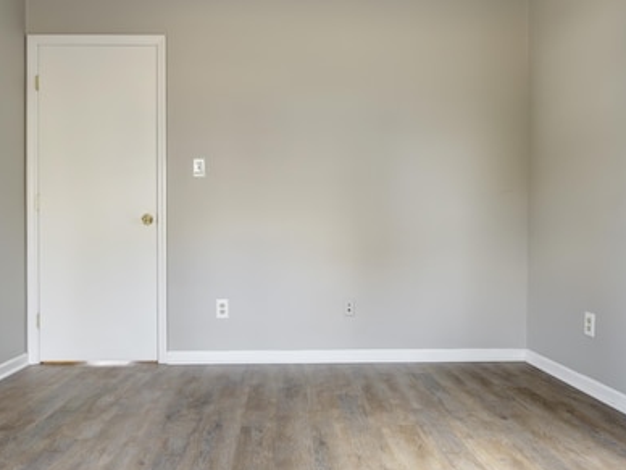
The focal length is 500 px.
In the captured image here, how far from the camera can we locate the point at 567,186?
2972 millimetres

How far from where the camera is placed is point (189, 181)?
3185mm

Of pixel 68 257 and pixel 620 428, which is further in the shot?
pixel 68 257

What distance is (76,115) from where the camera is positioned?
10.3 ft

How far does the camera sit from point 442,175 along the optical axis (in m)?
3.33

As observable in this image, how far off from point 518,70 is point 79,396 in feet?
10.8

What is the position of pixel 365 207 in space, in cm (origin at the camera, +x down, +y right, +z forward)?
(-18, 33, 329)

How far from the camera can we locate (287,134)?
3234 millimetres

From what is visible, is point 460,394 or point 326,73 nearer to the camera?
point 460,394

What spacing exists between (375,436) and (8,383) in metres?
2.07

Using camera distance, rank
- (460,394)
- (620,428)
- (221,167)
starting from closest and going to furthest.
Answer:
(620,428)
(460,394)
(221,167)

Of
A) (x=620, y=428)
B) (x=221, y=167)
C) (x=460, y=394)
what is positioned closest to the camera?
(x=620, y=428)

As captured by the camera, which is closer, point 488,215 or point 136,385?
point 136,385

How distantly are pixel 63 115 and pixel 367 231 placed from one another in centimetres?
209

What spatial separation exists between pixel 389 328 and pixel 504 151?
1380 millimetres

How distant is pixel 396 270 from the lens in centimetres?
331

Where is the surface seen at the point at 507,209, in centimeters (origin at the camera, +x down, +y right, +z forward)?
(-17, 126, 338)

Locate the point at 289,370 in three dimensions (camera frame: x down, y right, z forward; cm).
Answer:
(83, -15, 306)

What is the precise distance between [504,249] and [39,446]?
9.38 ft

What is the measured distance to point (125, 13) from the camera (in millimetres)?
3145

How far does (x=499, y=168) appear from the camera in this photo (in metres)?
3.36

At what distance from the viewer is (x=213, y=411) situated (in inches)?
94.4

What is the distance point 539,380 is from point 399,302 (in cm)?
91
